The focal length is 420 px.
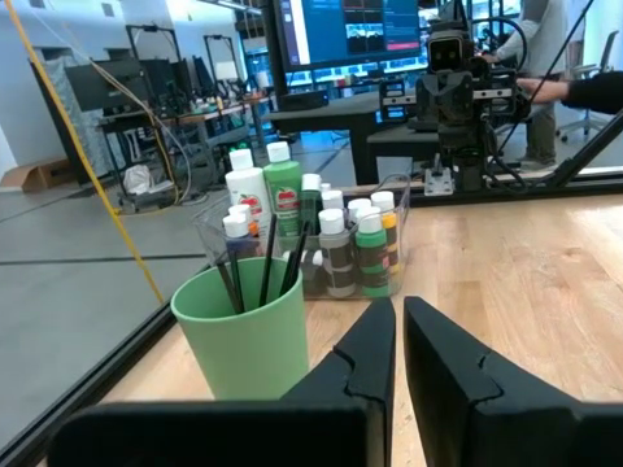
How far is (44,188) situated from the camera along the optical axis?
589.0cm

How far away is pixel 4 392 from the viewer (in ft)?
6.285

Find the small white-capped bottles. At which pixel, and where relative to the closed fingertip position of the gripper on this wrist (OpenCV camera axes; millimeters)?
(358, 247), offset (30, -6, 345)

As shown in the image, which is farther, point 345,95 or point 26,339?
point 26,339

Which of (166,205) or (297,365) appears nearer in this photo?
(297,365)

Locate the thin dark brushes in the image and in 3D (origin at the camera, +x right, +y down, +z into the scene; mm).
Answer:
(266,269), at (-31, 26, 308)

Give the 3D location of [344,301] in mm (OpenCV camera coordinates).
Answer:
(38, 78, 478)

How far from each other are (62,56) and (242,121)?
1991 mm

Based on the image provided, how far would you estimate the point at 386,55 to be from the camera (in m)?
1.410

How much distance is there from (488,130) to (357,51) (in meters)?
0.789

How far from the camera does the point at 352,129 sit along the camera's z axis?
1201mm

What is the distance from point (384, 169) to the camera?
4.042ft

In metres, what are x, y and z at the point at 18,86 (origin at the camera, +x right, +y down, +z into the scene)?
(-3.571, -1.808, 5.539)

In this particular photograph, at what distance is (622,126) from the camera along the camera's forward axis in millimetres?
599

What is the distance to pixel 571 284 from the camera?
0.420 m

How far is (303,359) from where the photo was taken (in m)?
0.294

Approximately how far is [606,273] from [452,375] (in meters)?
0.473

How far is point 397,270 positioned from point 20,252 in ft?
13.613

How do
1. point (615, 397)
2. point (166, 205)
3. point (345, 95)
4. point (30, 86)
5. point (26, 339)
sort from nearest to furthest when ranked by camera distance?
point (615, 397)
point (345, 95)
point (26, 339)
point (166, 205)
point (30, 86)
